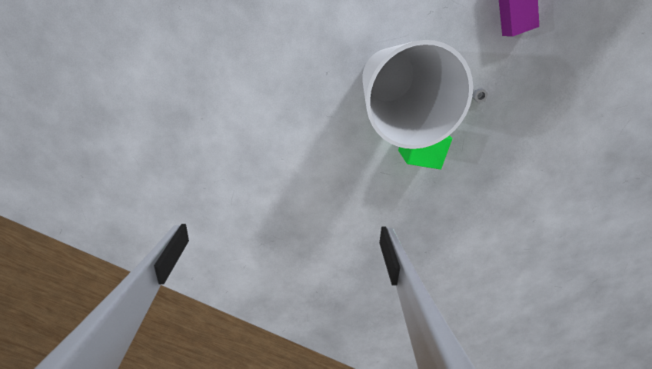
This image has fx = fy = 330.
farther one between the cup near (417, 92) and the spot at (642, 160):
spot at (642, 160)
farther one between the nut near (482, 97) and the spot at (623, 348):
spot at (623, 348)
farther one between the block near (427, 154) and the spot at (177, 287):
spot at (177, 287)
farther one between the spot at (267, 316) and the spot at (173, 320):
spot at (173, 320)
farther one between the spot at (457, 211) and the spot at (544, 74):
spot at (457, 211)
